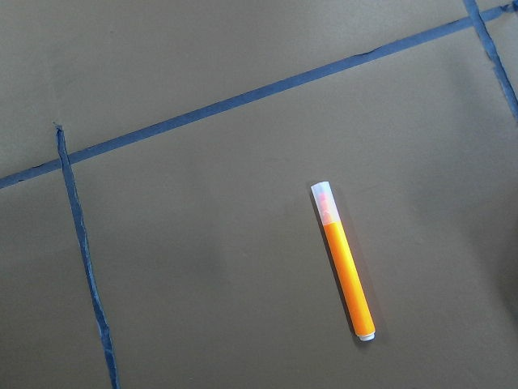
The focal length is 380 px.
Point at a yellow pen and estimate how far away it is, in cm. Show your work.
Position in the image: (335, 234)
Edges: (320, 182), (368, 340)
Span in pixels = sqrt((368 - 320)^2 + (340 - 182)^2) = 165 px
Real span: about 13.4 cm
Distance from the camera = focal length * real span / span in pixels = 380 * 13.4 / 165 = 30.9 cm
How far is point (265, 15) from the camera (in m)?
0.359
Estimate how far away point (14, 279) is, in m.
0.354
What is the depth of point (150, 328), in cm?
33.3
